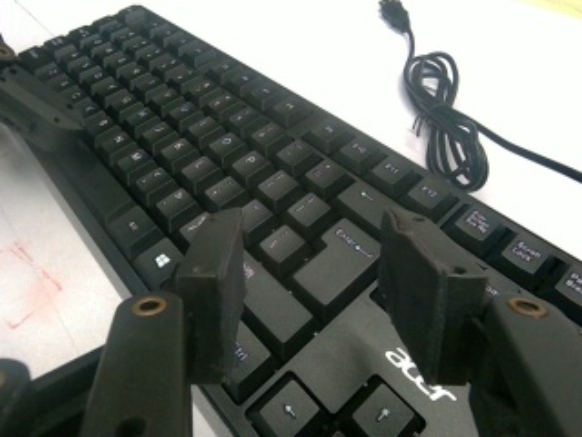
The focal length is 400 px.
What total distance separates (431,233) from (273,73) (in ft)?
0.690

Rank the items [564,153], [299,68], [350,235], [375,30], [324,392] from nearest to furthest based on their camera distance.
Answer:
[324,392] → [350,235] → [564,153] → [299,68] → [375,30]

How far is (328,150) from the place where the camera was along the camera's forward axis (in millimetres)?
188

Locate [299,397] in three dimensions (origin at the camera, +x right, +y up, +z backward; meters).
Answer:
(0.002, -0.053, -0.117)

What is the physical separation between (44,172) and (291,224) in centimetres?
14.9

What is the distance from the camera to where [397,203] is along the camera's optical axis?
16.9 centimetres

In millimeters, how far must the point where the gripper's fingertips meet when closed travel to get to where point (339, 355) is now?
41

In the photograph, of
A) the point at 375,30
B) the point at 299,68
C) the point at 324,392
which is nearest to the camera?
the point at 324,392

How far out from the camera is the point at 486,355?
70 millimetres

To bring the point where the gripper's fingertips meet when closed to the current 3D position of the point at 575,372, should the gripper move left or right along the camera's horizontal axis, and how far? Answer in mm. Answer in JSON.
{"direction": "right", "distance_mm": 34}

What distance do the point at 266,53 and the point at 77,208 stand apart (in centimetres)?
17.5

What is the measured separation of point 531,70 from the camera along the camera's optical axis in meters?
0.266

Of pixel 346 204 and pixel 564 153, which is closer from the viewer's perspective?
pixel 346 204

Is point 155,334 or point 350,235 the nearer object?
point 155,334

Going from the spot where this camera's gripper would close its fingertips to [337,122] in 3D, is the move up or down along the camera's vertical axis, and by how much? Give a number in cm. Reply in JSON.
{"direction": "up", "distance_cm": 5.6}

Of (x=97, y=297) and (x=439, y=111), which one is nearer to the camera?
(x=97, y=297)

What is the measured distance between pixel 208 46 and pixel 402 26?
0.147 meters

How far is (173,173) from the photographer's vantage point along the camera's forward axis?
184 mm

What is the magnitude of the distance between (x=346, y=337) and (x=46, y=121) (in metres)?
0.164

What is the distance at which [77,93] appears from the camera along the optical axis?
22.6 centimetres

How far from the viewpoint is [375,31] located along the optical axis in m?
0.301

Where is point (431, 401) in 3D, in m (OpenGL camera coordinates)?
(0.042, -0.054, -0.118)

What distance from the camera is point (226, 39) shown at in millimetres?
298

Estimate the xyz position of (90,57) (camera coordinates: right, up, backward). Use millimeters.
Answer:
(-135, 108, -258)

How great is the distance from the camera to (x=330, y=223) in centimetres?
16.2

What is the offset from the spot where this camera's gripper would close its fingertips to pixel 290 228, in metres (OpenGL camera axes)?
(-0.005, 0.004, -0.044)

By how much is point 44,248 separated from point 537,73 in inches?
12.16
